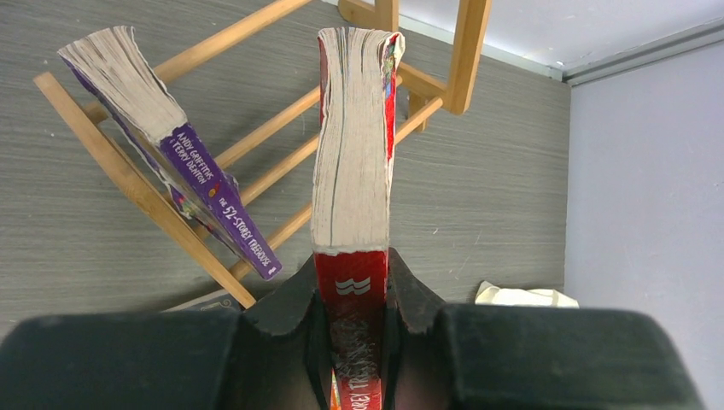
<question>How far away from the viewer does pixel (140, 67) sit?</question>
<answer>~0.224 m</answer>
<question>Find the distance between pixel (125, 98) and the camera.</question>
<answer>~0.207 m</answer>
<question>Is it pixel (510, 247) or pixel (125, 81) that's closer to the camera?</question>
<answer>pixel (125, 81)</answer>
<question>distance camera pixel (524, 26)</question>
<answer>~0.593 m</answer>
